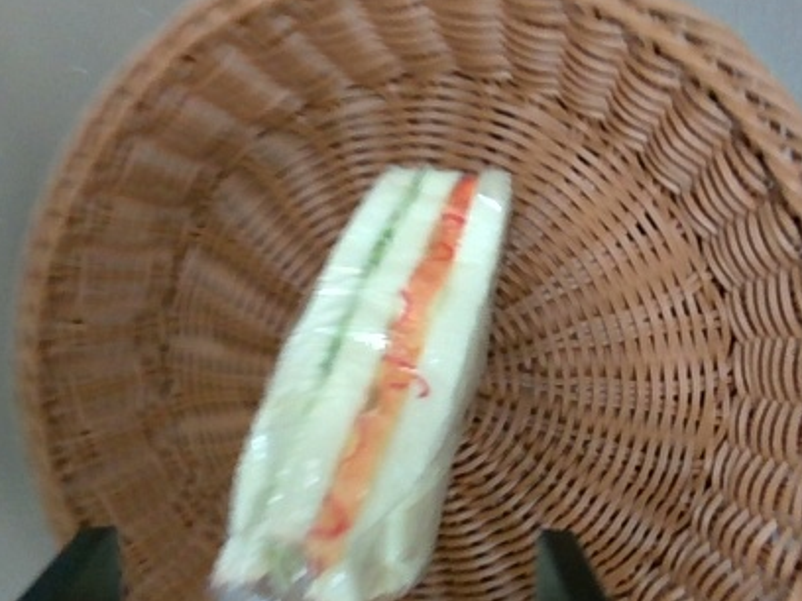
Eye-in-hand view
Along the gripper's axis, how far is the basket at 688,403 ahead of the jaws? about 104 millimeters
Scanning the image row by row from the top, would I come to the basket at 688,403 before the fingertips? yes
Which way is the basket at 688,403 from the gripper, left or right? right
